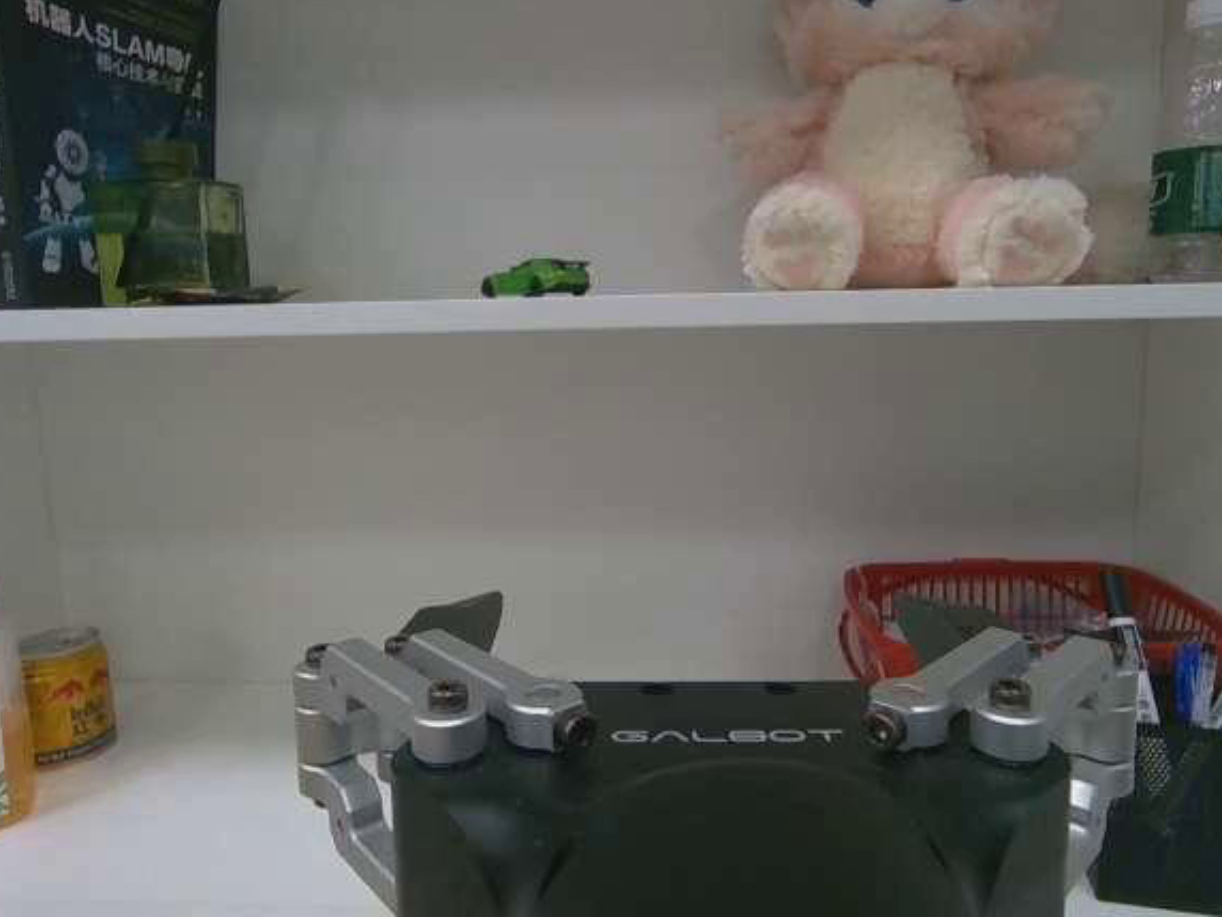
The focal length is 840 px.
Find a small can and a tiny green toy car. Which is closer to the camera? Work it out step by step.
Small can: at (67, 693), depth ~ 62.6 cm
Tiny green toy car: at (537, 276), depth ~ 51.8 cm
Compare the depths: 51.8 < 62.6
Closer to the camera: tiny green toy car
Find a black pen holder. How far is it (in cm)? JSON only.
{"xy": [1167, 800], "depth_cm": 45.4}
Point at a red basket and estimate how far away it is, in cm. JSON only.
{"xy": [1039, 608], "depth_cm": 70.1}
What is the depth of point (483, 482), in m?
0.730
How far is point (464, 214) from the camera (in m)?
0.699
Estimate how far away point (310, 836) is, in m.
0.543
